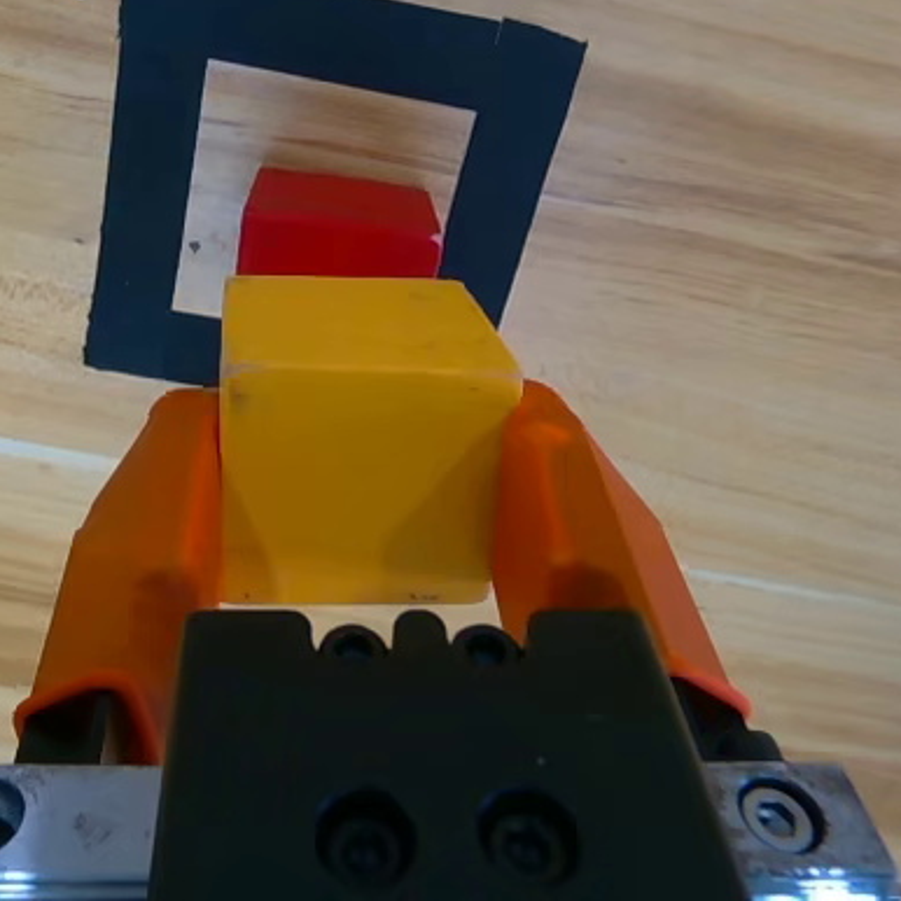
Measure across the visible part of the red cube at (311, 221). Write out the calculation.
Actual size: about 4.2 cm
Edges: (242, 220), (441, 225)
Apparent size = sqrt((441 - 242)^2 + (225 - 220)^2) = 199 px
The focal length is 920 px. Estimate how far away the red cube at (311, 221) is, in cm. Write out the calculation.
Depth = focal length * actual size / apparent size = 920 * 4.2 / 199 = 19.4 cm
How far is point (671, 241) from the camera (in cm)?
22.0
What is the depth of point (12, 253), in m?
0.227
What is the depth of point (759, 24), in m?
0.199
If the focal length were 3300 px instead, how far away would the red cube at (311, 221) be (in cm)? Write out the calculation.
Depth = focal length * actual size / apparent size = 3300 * 4.2 / 199 = 69.6 cm
